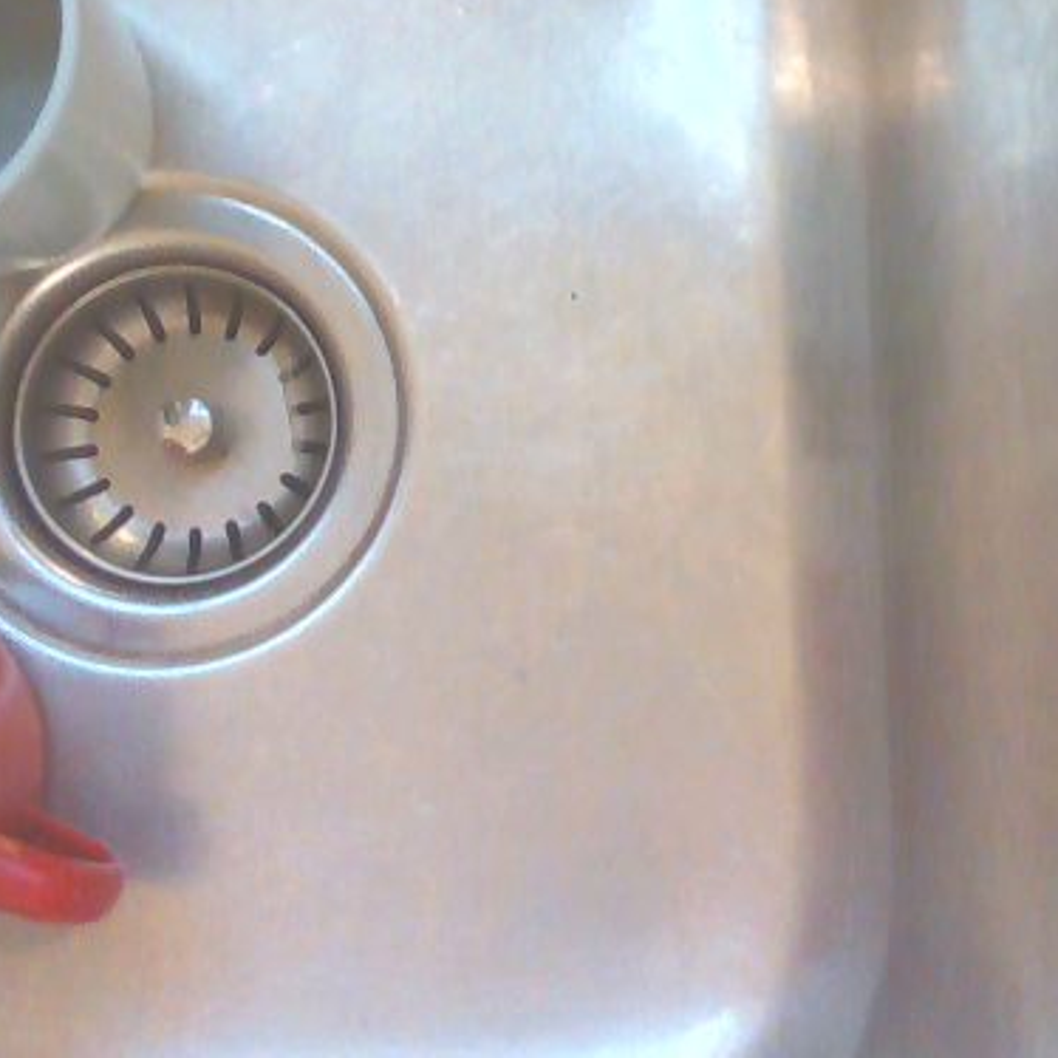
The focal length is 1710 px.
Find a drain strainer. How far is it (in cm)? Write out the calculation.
Pixel: (179, 400)
Edge pixels: (15, 427), (338, 427)
Apparent size = 338 - 15 = 323 px
True size ≈ 7.6 cm
Distance = focal length · true size / apparent size = 1710 · 7.6 / 323 = 40.2 cm
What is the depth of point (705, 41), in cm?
41.3
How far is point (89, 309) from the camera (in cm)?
40.6
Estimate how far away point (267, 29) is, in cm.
41.1
